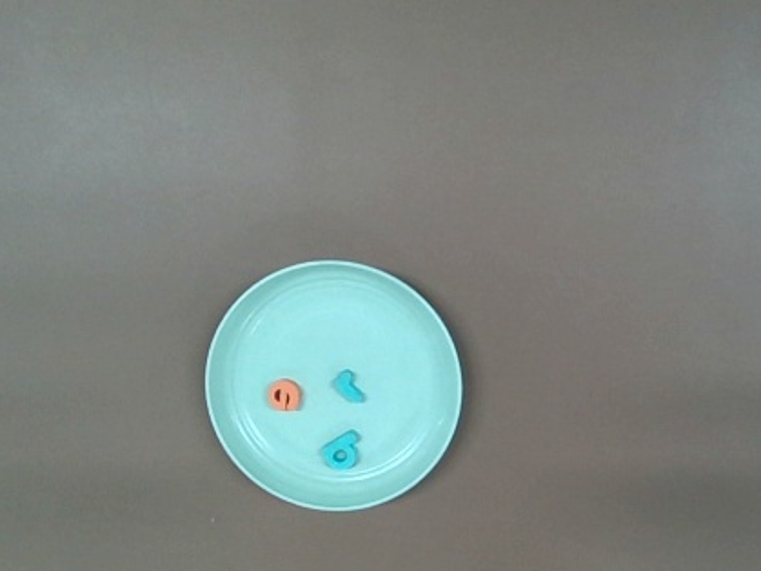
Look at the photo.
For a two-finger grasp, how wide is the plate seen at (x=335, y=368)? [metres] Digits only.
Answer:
0.199
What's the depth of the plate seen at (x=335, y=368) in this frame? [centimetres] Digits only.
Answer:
56.1
